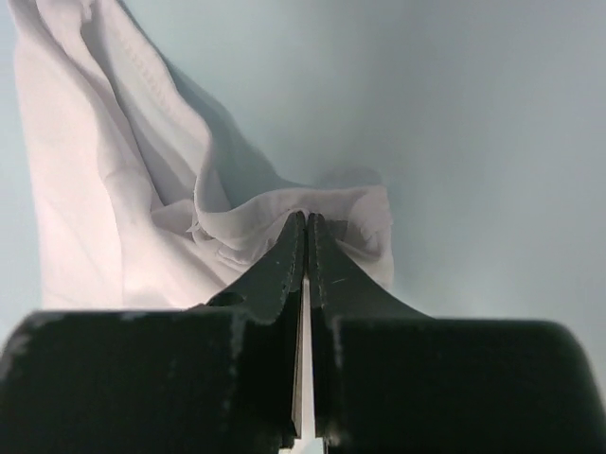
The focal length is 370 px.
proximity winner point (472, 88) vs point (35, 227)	point (472, 88)
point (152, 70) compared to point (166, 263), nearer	point (152, 70)
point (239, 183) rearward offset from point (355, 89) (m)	0.040
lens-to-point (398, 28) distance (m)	0.114
